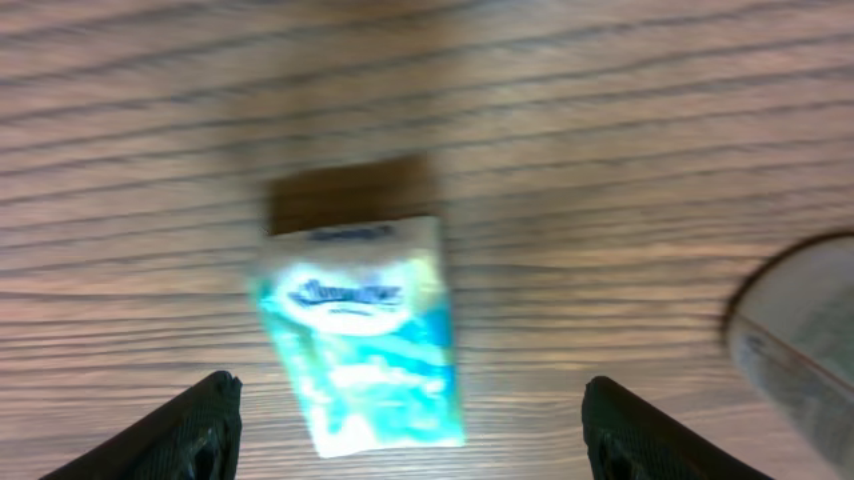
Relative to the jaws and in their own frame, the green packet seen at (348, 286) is 19mm left, 13mm up and 25mm forward.
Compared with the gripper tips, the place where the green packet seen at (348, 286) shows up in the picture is higher.
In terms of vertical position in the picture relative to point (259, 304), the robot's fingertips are further down.
